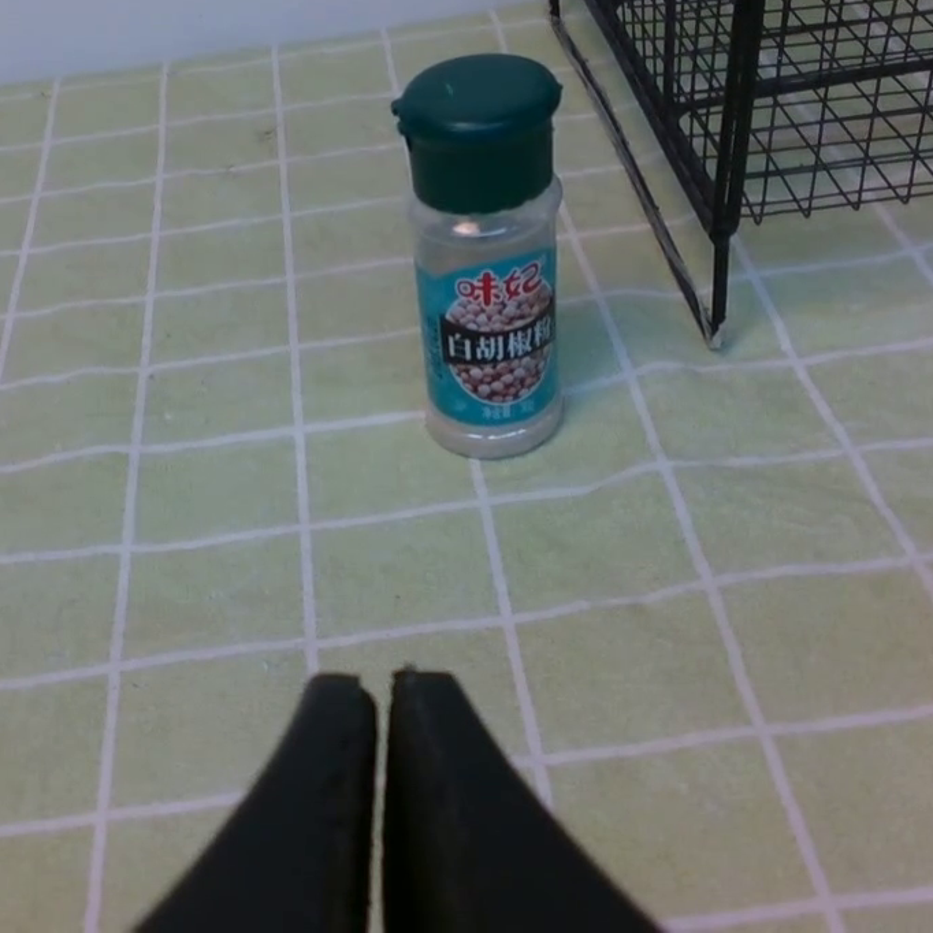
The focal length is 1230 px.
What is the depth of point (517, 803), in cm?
9.0
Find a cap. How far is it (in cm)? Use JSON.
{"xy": [478, 103], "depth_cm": 28.0}
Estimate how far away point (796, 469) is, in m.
0.322
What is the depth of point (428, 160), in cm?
28.5
